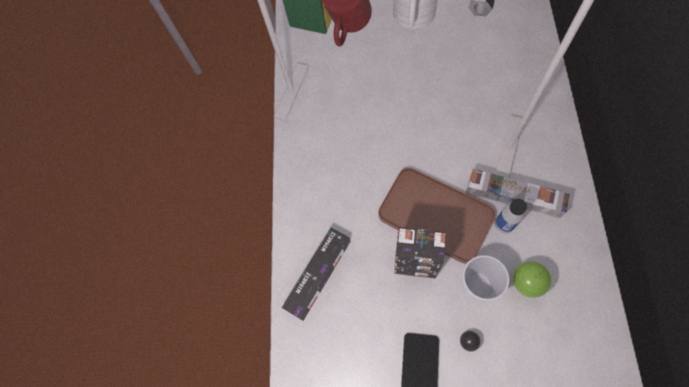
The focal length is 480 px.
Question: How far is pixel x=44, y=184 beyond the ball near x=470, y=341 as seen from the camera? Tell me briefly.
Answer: 38.6 in.

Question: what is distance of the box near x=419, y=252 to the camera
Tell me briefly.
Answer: About 33.9 in.

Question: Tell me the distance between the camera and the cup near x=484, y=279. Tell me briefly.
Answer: The cup near x=484, y=279 sits about 38.7 in away.

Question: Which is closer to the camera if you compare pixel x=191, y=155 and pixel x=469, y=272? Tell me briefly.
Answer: pixel x=469, y=272

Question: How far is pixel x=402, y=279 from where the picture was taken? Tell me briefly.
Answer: Looks like 39.4 in.

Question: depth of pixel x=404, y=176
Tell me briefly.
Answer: It's roughly 42.5 in from the lens.

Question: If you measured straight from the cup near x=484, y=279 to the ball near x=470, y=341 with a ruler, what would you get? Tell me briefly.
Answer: That's roughly 5.4 in.

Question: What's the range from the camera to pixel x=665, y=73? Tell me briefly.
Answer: I'd estimate 39.9 in.

